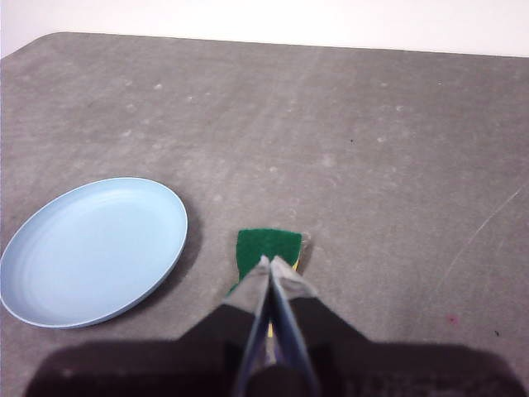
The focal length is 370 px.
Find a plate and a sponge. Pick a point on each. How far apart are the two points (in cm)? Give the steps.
Plate: pixel (92, 249), depth ≈ 42.1 cm
Sponge: pixel (264, 249), depth ≈ 36.5 cm
Gap in the image plane ≈ 19.5 cm
Depth gap = 42.1 - 36.5 = 5.6 cm
Straight-line distance = √(gap in the image plane² + depth gap²) = √(19.5² + 5.6²) = 20.3 cm
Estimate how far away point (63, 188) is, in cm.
50.5
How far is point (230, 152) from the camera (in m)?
0.532
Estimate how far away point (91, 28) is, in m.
0.880
